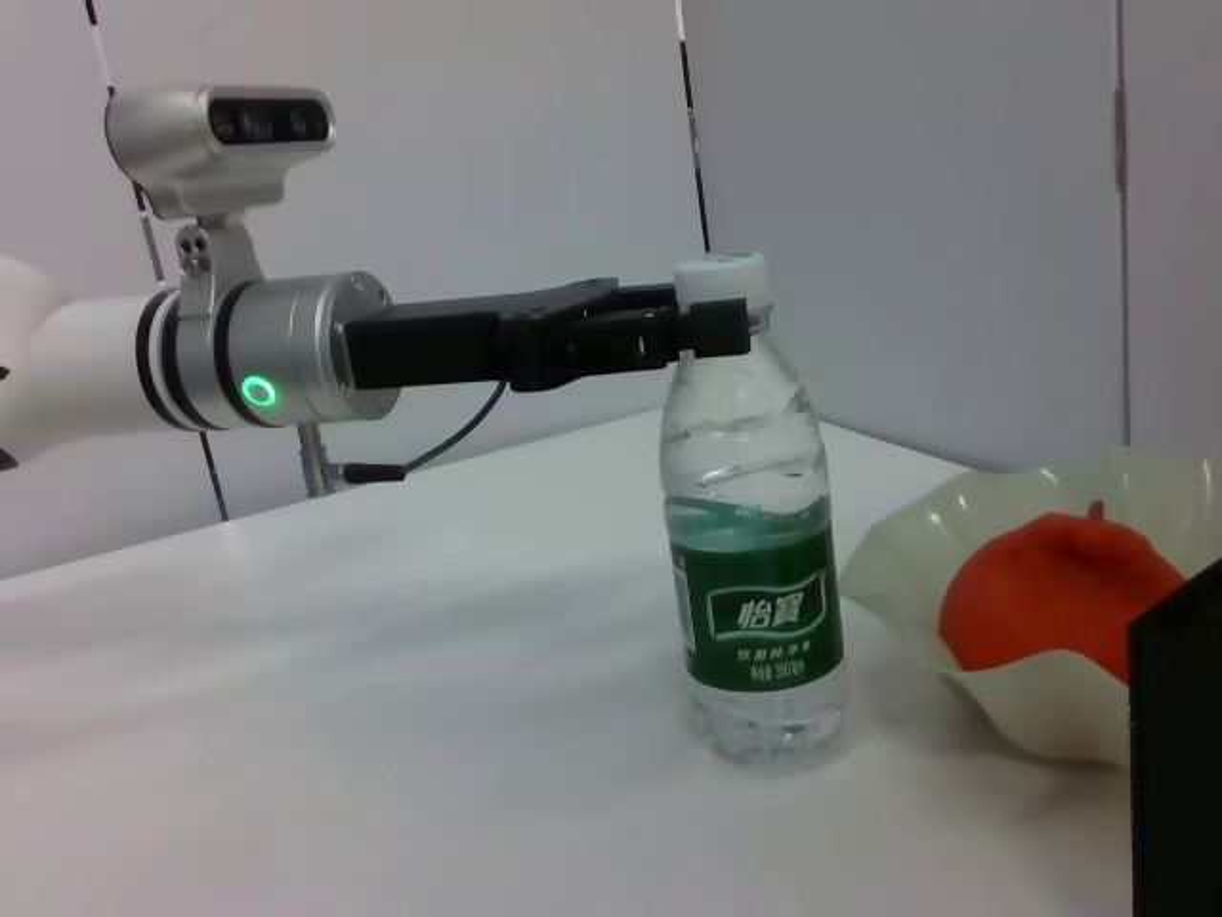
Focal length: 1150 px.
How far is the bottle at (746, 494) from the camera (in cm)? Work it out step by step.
Physical size ≈ 18.0 cm
Opposite edges: (724, 257), (772, 765)
Apparent size = √((772 - 724)² + (765 - 257)²) = 510 px
Distance from the camera = focal length × physical size / apparent size = 1150 × 18.0 / 510 = 40.6 cm
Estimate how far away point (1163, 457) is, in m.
0.502
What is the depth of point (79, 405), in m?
0.450
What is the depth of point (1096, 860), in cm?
35.7
